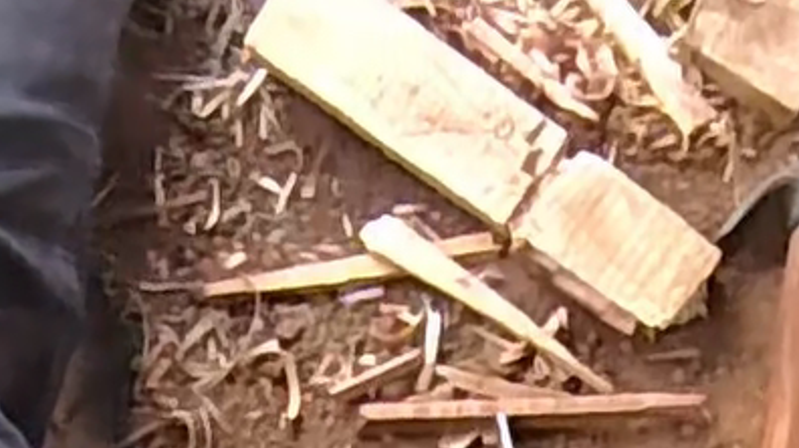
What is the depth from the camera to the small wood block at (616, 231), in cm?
53.7
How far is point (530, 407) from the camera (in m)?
0.524
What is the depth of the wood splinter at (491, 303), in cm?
53.8
